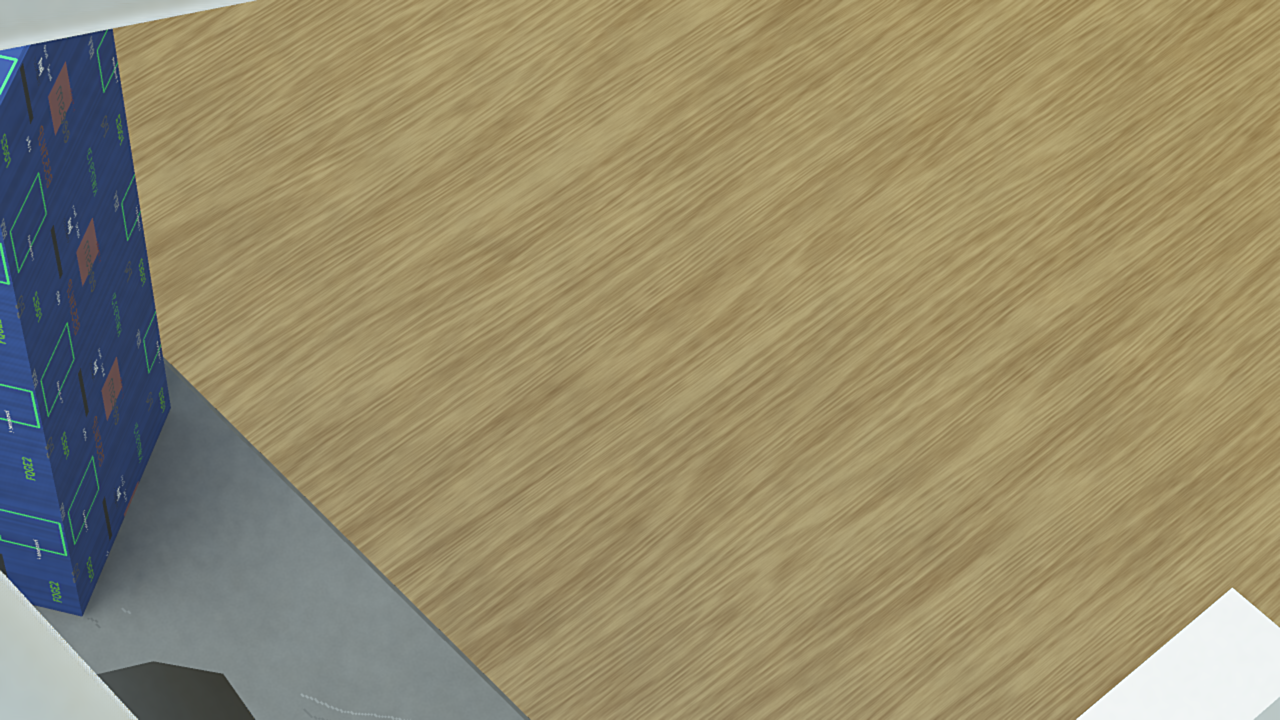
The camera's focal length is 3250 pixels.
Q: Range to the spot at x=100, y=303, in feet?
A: 2.7ft
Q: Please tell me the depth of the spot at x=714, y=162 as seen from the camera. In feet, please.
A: 7.0ft
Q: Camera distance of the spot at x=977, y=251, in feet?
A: 6.8ft
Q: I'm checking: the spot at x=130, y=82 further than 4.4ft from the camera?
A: yes
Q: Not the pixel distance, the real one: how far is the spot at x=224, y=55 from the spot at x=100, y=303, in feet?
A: 4.5ft
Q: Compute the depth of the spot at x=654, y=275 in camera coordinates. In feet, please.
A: 6.8ft
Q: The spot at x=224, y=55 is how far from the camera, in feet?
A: 7.1ft
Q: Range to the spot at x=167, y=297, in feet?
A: 6.7ft
